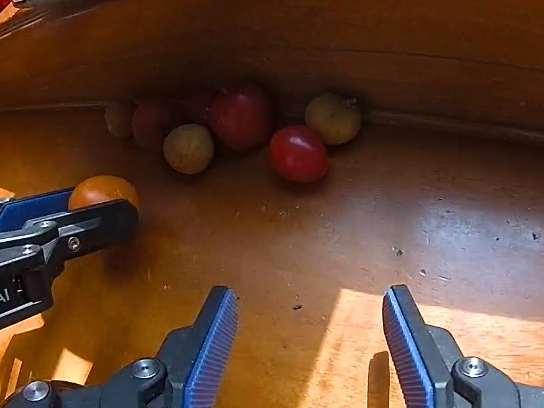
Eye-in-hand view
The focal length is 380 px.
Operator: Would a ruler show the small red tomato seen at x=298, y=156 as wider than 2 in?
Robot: no
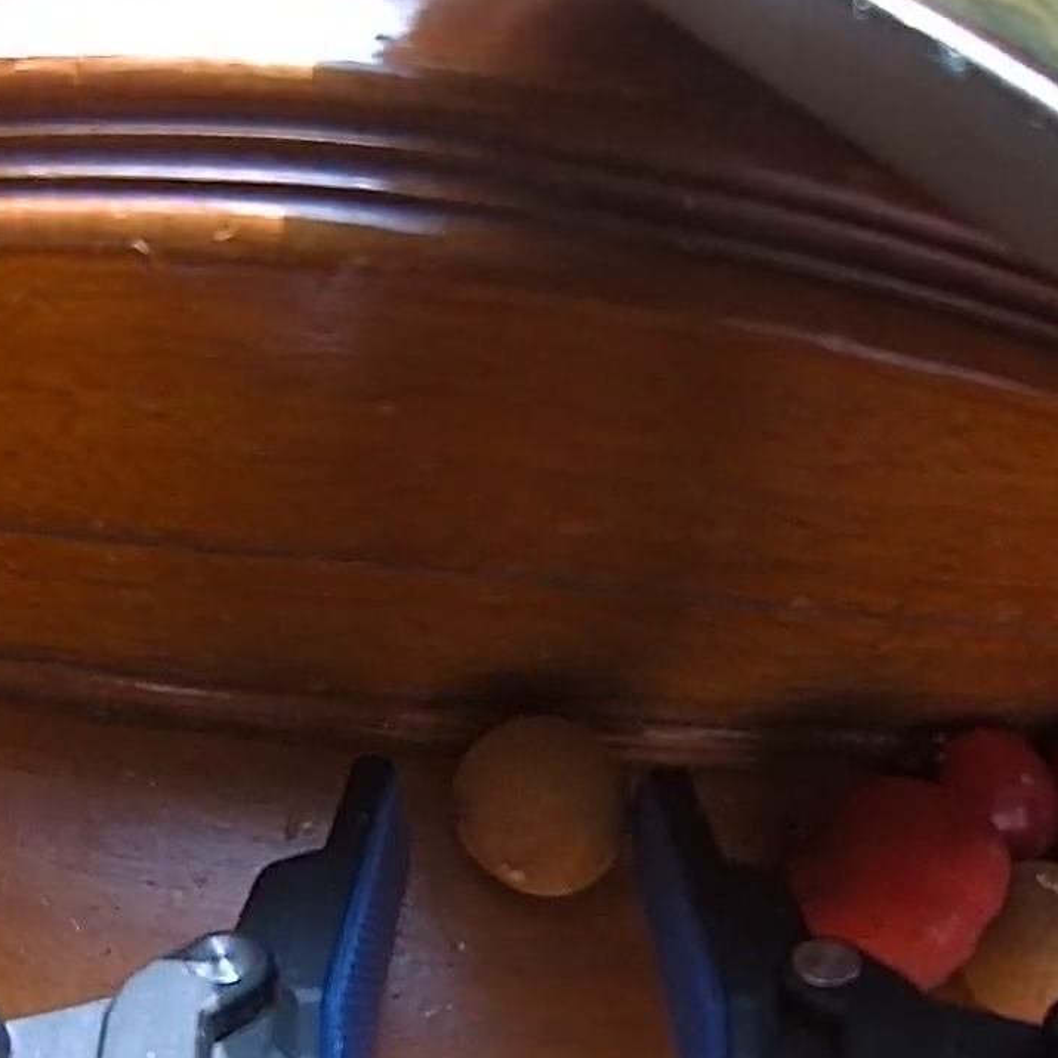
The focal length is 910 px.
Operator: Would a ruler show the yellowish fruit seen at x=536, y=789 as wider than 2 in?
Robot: no
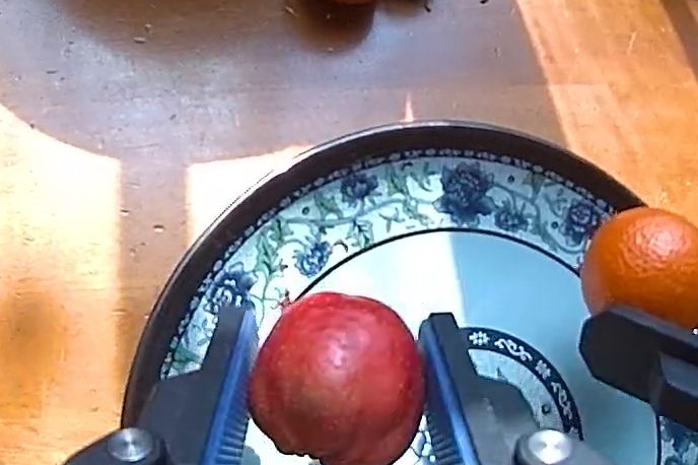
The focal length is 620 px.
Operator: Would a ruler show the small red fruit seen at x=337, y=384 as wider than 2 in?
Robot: no
